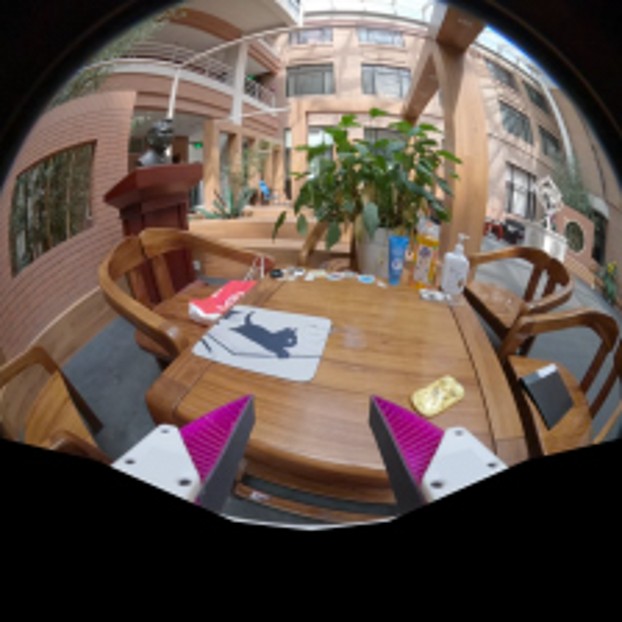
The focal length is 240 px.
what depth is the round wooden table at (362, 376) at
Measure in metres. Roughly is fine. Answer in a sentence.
It's roughly 0.41 metres from the lens.

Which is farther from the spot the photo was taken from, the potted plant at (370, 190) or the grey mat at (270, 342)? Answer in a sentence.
I'd go with the potted plant.

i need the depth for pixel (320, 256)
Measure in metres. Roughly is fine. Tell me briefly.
1.77 metres, roughly.

